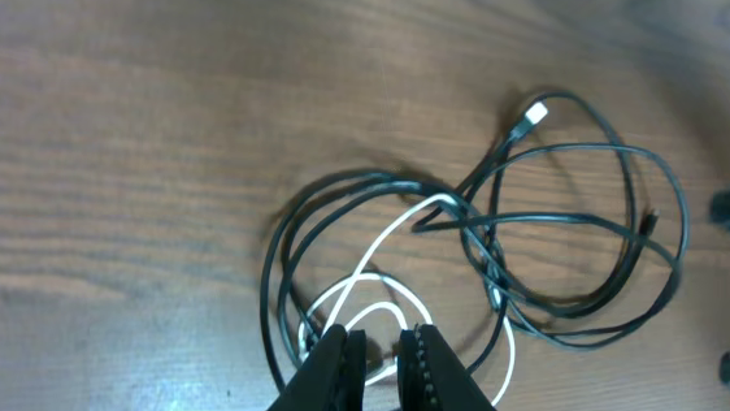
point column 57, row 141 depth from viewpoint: 25.0 cm
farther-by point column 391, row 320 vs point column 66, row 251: 5.2 cm
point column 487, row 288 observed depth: 32.4 cm
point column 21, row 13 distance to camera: 24.9 cm
